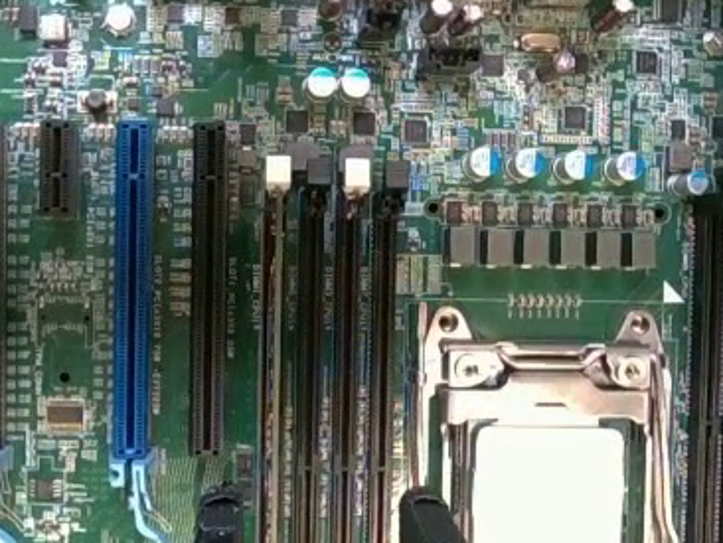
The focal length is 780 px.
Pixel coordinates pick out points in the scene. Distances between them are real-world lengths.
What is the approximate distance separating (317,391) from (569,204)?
3.53 inches

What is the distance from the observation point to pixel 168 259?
8.36 inches

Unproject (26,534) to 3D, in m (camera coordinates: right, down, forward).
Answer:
(-0.093, 0.074, 0.205)

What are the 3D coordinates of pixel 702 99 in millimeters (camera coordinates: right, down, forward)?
(97, -49, 238)

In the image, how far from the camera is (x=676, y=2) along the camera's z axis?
23.7 centimetres

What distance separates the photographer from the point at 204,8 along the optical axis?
0.215 m

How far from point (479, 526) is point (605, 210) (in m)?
0.096

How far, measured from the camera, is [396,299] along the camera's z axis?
0.221 m

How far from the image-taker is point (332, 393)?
0.218 m

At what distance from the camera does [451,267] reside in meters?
0.226

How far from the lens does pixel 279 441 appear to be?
0.707 ft

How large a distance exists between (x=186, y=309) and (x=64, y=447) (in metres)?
0.052

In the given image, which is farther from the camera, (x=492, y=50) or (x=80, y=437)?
(x=492, y=50)

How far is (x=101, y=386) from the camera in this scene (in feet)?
0.686

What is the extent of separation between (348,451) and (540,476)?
54 millimetres

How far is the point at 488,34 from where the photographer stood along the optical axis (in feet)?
0.749

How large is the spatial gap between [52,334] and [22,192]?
0.040 metres

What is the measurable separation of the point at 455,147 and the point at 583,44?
48 millimetres

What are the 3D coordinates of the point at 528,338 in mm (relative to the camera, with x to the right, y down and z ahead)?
(47, 19, 229)

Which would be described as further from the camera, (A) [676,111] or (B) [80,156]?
(A) [676,111]
